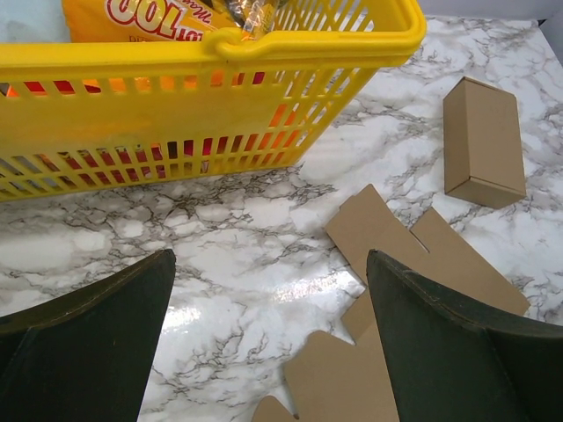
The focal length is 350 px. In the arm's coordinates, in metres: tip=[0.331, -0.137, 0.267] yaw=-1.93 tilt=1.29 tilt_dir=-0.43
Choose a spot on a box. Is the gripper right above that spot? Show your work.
Box: pixel (484, 163)
Spot straight below the gripper: (225, 321)
Gap right in the image ≈ 0.331 m
Gap up in the image ≈ 0.208 m
Image right, in the arm's axes = (cos(yaw), sin(yaw)) = (cos(-1.93), sin(-1.93)) = (-0.352, -0.936)
Image up, in the arm's axes = (-sin(yaw), cos(yaw)) = (0.936, -0.352)
Move = gap right × image right + gap up × image up = 0.331 × (-0.352, -0.936) + 0.208 × (0.936, -0.352) = (0.078, -0.383) m
Target = tip + move = (0.331, -0.137) + (0.078, -0.383) = (0.409, -0.520) m
Distance to move = √(0.078² + (-0.383)²) = 0.391 m
Lined up (within 0.02 m)? 0.391 ≥ 0.02, so no
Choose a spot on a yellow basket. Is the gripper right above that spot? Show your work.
Yellow basket: pixel (222, 105)
Spot straight below the gripper: (225, 321)
Gap right in the image ≈ -0.025 m
Gap up in the image ≈ 0.147 m
Image right, in the arm's axes = (cos(yaw), sin(yaw)) = (cos(-1.93), sin(-1.93)) = (-0.352, -0.936)
Image up, in the arm's axes = (-sin(yaw), cos(yaw)) = (0.936, -0.352)
Move = gap right × image right + gap up × image up = -0.025 × (-0.352, -0.936) + 0.147 × (0.936, -0.352) = (0.146, -0.028) m
Target = tip + move = (0.331, -0.137) + (0.146, -0.028) = (0.477, -0.165) m
Distance to move = √(0.146² + (-0.028)²) = 0.149 m
Lined up (within 0.02 m)? 0.149 ≥ 0.02, so no
